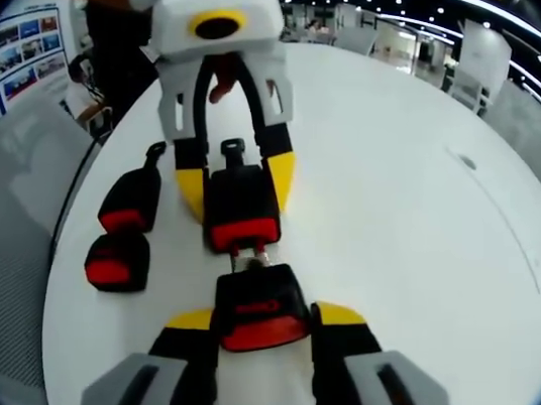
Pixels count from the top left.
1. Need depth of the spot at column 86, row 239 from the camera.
158 mm
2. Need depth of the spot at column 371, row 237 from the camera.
159 mm
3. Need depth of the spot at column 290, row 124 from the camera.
287 mm
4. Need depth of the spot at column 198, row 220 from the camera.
174 mm
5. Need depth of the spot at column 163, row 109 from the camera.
127 mm
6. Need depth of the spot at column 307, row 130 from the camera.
275 mm
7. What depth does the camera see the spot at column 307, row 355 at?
102 mm
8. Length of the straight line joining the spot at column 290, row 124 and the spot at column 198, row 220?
191 mm
